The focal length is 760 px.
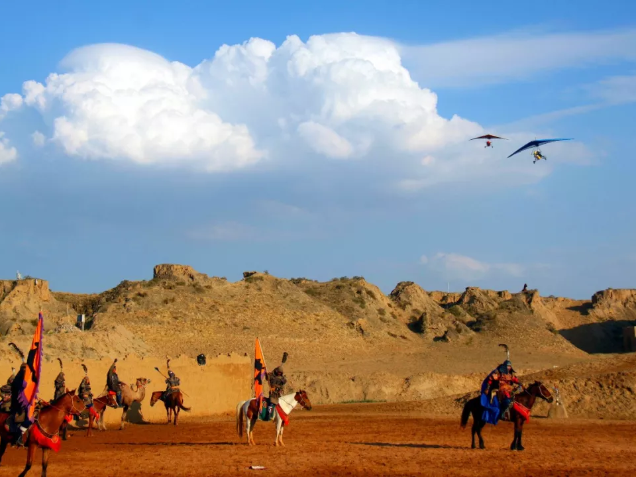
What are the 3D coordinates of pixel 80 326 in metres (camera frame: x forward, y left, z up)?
(52.56, 16.59, -6.14)

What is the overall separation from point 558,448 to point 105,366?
619 inches

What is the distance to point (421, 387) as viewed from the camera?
1685 inches

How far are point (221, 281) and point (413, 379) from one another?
29.1 meters

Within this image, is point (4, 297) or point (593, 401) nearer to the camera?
point (593, 401)

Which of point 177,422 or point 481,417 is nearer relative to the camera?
point 481,417

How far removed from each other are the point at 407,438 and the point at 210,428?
7.09 metres

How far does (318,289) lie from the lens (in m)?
78.8

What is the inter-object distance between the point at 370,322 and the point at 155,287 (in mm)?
20244

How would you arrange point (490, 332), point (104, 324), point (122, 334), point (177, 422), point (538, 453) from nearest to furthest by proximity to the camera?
point (538, 453)
point (177, 422)
point (122, 334)
point (104, 324)
point (490, 332)

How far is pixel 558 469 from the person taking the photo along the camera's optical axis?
1597 centimetres

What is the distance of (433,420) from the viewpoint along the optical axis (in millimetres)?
29114

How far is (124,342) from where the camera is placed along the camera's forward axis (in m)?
35.0

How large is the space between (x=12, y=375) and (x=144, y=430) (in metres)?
6.72

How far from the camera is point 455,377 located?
44.3m

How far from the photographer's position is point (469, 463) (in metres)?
16.9

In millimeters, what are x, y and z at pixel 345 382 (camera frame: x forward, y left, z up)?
(43207, -1571, -8246)

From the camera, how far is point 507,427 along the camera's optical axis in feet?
82.9

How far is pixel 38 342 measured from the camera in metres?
14.5

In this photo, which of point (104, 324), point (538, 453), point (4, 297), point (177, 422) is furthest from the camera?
point (4, 297)

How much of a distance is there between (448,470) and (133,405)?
15606 mm

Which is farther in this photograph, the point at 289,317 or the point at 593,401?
the point at 289,317

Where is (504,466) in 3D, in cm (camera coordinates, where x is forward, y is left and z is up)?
(1634, -402, -493)
